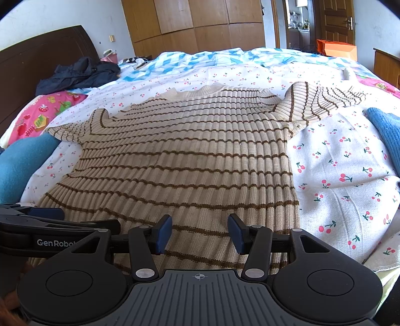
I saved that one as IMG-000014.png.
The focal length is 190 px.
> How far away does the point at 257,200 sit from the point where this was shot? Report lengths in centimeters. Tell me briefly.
17.1 centimeters, roughly.
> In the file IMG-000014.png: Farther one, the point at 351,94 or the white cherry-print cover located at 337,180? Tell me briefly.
I think the point at 351,94.
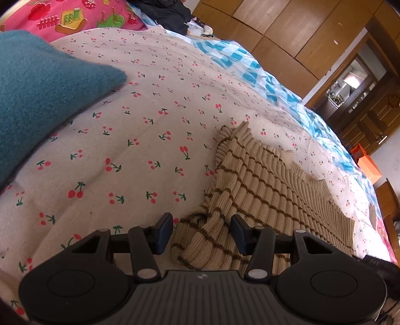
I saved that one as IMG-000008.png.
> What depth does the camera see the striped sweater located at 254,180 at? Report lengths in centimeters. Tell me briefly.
About 21.6 centimeters.
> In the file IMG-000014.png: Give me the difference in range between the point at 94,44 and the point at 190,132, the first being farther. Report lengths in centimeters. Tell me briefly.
99.3 centimeters, approximately.
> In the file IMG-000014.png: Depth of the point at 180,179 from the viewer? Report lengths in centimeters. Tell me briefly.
It's 21.6 centimeters away.
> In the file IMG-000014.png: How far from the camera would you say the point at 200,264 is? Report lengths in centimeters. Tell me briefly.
I'd say 13.9 centimeters.
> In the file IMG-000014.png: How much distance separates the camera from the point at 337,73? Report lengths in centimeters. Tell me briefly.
Depth: 47.0 centimeters.
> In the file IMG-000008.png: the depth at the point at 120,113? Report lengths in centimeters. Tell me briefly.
19.5 centimeters or so.
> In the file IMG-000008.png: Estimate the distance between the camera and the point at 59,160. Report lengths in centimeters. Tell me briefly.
Roughly 12.8 centimeters from the viewpoint.
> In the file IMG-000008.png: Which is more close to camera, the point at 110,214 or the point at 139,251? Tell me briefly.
The point at 139,251, I think.
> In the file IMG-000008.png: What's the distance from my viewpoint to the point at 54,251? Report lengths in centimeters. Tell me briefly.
The camera is 8.1 centimeters from the point at 54,251.
